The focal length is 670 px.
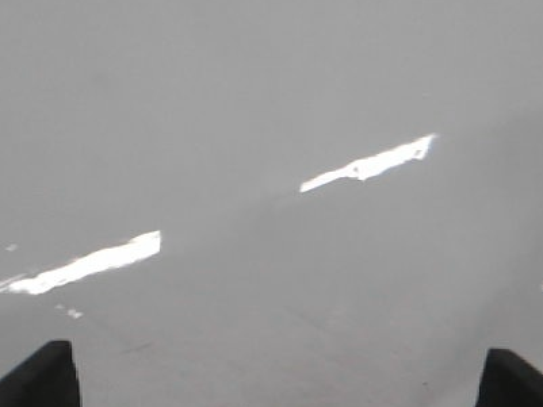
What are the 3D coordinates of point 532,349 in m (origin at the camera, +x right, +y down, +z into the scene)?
(0.141, 0.079, 0.360)

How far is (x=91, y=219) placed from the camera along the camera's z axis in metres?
0.256

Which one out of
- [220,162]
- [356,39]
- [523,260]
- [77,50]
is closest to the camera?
[77,50]

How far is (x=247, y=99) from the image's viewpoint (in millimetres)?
288

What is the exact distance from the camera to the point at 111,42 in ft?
0.857

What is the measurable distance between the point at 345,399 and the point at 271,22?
174 mm

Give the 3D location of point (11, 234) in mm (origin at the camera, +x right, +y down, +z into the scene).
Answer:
(-94, 11, 244)

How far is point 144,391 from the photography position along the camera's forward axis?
0.867 ft

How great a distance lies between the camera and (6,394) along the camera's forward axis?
0.303 ft

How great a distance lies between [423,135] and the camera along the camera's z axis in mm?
331

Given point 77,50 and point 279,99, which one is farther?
point 279,99

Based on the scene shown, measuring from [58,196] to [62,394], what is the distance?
0.527 feet

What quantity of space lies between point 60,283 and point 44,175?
0.133 feet

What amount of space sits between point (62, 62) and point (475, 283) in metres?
0.225

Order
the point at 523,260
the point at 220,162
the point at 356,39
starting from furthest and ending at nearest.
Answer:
the point at 523,260
the point at 356,39
the point at 220,162

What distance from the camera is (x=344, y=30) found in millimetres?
312

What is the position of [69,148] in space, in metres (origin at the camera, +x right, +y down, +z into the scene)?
(-0.076, -0.021, 0.253)

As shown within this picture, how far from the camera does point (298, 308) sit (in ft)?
0.973

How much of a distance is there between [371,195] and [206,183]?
8.4cm

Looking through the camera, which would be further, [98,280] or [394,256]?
[394,256]

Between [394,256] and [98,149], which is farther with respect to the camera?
[394,256]

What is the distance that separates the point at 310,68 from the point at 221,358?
0.441 feet

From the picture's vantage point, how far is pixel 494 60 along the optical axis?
35.4cm
